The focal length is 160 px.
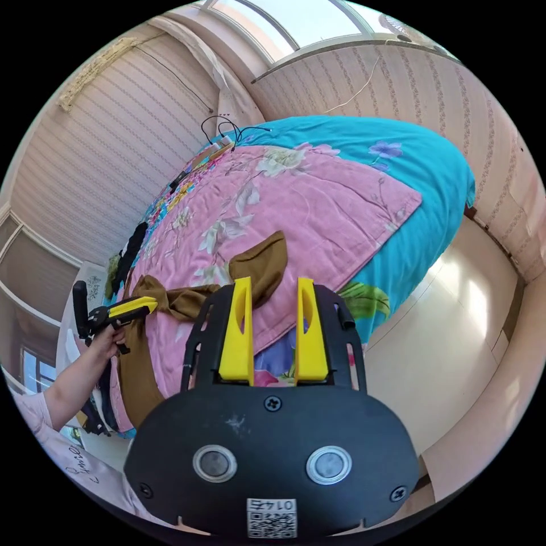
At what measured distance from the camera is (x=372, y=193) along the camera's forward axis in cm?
20.4

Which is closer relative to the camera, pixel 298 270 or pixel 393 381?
pixel 298 270

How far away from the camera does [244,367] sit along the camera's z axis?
0.200 feet

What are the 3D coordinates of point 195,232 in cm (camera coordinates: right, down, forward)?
(-23.6, -14.0, 44.6)

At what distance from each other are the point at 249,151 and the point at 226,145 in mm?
374

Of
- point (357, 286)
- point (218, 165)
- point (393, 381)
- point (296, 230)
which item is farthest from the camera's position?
point (218, 165)

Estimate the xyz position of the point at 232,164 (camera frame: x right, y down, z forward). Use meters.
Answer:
(-0.170, -0.478, 0.560)

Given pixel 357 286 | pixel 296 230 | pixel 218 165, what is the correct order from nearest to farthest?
pixel 357 286 < pixel 296 230 < pixel 218 165

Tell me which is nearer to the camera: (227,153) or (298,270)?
(298,270)

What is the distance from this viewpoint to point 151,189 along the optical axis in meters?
1.329

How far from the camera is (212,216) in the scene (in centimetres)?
43.0

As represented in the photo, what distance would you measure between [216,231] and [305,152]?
0.319 meters

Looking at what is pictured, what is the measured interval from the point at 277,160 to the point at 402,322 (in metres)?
0.779

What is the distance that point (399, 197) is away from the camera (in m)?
0.180

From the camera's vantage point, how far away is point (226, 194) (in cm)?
45.3

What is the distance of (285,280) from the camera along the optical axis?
23.1 centimetres

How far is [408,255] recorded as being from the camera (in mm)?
174

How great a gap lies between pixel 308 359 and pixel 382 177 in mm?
305

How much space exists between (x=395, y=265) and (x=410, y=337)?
595mm

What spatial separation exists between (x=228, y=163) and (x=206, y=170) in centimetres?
28.0

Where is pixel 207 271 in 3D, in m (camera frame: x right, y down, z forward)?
(-0.144, -0.017, 0.334)

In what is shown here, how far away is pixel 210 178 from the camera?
607mm

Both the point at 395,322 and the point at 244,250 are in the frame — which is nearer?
the point at 244,250
